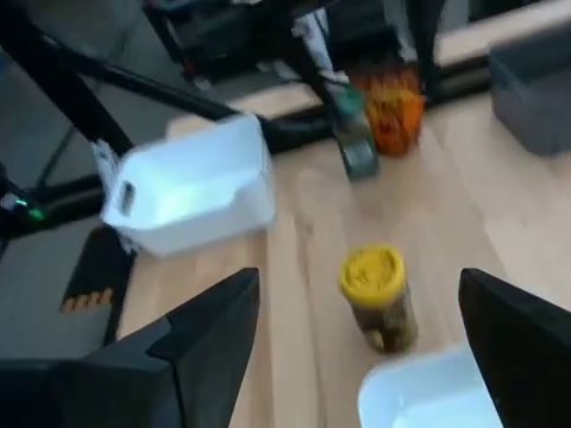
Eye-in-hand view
The distance separating the yellow-lidded spice jar near (x=372, y=274) from the fingertips is 167 mm.
